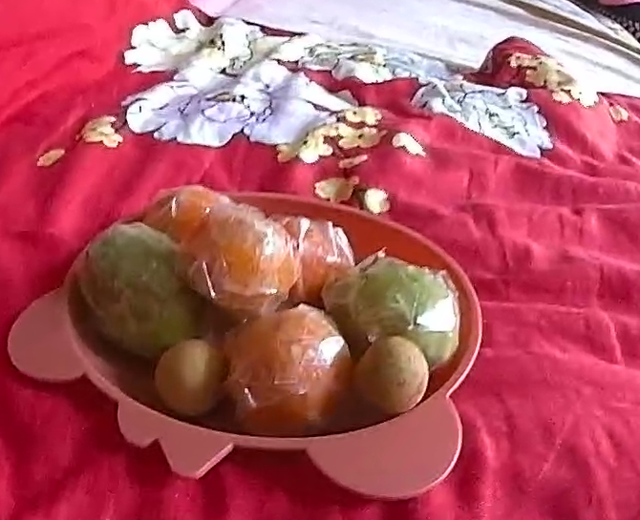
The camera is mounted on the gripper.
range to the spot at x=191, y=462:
0.150 meters.
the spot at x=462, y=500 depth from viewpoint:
0.153 meters.
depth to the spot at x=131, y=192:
0.279 meters.
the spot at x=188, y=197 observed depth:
0.228 meters.
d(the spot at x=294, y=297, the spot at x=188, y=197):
0.060 meters.
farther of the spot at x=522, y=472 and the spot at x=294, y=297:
The spot at x=294, y=297.
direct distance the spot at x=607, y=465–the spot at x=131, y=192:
0.238 meters.
